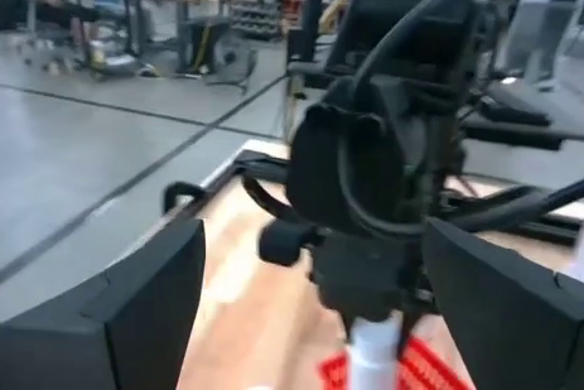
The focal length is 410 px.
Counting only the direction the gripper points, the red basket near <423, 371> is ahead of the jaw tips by 204mm.
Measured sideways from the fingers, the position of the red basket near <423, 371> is 127mm right.
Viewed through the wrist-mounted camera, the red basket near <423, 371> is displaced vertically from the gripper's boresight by 264mm down.
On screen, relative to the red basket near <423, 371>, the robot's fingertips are higher.
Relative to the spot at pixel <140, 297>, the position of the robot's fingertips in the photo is higher.
